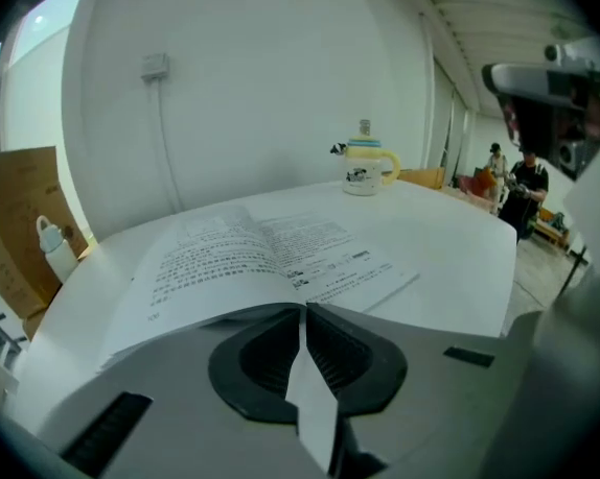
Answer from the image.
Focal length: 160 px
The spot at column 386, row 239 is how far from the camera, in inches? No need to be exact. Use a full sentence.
From where the picture was taken, the spot at column 386, row 239 is about 10 inches away.
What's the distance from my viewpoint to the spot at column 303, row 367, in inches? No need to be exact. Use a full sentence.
From the viewpoint of this photo, the spot at column 303, row 367 is 5 inches away.
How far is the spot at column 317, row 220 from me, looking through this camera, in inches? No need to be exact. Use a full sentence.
Along the camera's viewing axis, the spot at column 317, row 220 is 13 inches out.
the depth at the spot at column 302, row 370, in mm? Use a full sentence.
The spot at column 302, row 370 lies at roughly 116 millimetres from the camera.
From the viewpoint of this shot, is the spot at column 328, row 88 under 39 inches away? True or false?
True
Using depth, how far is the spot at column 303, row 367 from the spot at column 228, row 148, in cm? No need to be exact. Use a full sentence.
Between the spot at column 303, row 367 and the spot at column 228, row 148, the distance is 62 centimetres.
